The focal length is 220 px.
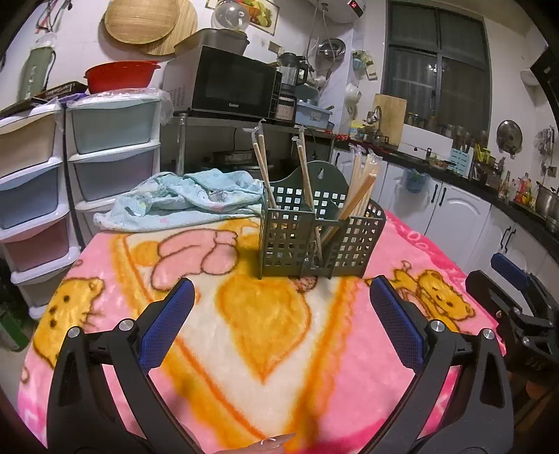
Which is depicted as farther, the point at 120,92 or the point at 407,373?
the point at 120,92

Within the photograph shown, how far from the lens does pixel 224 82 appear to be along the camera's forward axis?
0.678m

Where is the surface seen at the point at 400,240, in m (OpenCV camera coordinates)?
(0.308, 0.045, 0.486)

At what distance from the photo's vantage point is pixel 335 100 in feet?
5.409

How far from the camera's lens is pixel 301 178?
32.4cm

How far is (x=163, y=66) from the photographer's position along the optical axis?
0.711m

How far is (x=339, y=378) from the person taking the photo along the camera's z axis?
170 mm

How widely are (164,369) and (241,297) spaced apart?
0.138 meters

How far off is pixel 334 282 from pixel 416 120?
1.990m

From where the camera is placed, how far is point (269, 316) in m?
0.240

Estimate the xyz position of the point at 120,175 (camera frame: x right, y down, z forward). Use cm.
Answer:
(-53.3, -15.9, 56.7)

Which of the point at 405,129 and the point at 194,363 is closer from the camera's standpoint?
the point at 194,363

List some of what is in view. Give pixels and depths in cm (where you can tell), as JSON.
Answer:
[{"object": "pink blanket", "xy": [266, 395], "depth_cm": 14.9}, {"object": "fingernail", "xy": [276, 442]}, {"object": "green caddy", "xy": [314, 241], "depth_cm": 29.4}, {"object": "crumpled blue cloth", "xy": [182, 199], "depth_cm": 43.8}]

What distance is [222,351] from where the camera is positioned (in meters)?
0.186

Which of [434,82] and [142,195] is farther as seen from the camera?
[434,82]

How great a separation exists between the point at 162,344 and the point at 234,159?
1030 millimetres

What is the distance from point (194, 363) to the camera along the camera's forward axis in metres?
0.165

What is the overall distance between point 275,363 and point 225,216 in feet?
1.072
